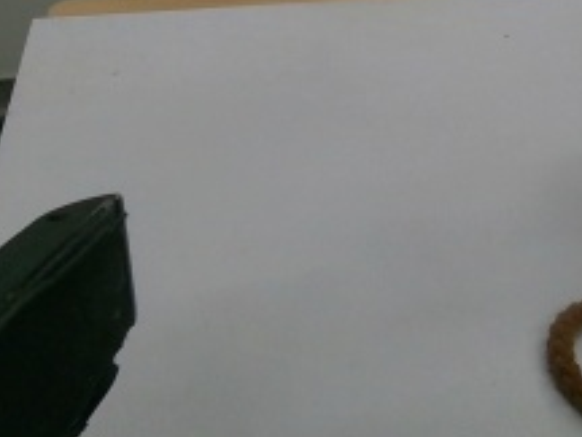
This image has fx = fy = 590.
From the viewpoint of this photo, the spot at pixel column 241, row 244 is 0.245 m away.
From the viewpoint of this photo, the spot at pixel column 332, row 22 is 0.415 m away.
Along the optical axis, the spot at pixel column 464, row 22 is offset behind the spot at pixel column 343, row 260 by 0.180 m.
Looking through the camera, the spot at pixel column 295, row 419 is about 0.186 m away.
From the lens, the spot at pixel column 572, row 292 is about 0.222 m away.
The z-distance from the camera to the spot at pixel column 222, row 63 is 0.365 m.
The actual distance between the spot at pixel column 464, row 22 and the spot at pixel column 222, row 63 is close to 0.185 m.
